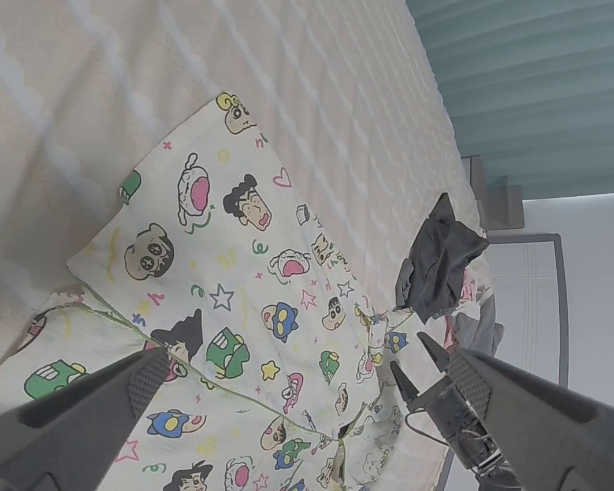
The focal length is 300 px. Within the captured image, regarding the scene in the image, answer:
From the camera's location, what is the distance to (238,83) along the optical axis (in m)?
0.285

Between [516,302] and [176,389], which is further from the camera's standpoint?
[516,302]

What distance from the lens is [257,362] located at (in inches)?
11.75

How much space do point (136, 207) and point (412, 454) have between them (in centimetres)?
88.3

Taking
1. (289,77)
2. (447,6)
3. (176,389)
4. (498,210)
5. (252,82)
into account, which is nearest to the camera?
(176,389)

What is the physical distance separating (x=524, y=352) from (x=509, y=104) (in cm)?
119.1

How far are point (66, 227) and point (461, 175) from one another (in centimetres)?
135.8

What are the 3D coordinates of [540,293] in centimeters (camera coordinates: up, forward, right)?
(-27.2, 125.3, 115.0)

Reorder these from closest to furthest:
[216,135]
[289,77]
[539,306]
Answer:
1. [216,135]
2. [289,77]
3. [539,306]

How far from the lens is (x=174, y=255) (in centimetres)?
22.9

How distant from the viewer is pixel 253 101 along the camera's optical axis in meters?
0.302

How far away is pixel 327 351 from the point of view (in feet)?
1.330

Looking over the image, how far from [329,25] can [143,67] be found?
0.365m

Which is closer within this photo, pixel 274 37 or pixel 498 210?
pixel 274 37

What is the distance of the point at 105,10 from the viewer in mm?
166

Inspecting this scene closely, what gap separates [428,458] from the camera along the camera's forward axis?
2.653 ft

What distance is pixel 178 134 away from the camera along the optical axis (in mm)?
229

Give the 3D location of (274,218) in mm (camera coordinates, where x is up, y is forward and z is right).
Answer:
(29, 320, -36)

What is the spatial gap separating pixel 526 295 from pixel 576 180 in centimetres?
80.5

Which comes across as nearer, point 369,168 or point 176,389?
point 176,389

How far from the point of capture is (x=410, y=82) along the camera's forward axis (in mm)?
743

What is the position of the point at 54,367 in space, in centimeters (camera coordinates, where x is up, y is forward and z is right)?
(-8.6, 15.7, -16.5)

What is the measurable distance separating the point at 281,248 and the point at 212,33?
0.245 m
